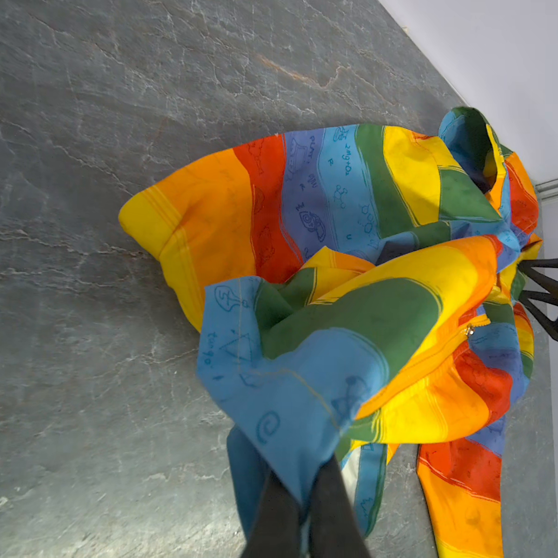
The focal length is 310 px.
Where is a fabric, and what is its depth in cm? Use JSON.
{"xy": [380, 280], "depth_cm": 13.3}
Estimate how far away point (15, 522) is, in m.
0.154
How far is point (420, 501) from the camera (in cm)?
33.7
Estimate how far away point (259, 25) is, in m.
0.285
